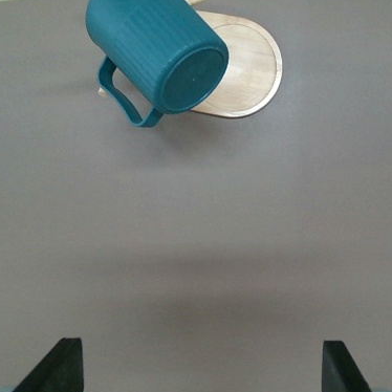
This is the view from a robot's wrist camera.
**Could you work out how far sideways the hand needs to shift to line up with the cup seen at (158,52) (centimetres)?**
left by 4.2 centimetres

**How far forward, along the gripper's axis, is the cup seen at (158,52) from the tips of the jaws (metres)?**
roughly 0.150 metres

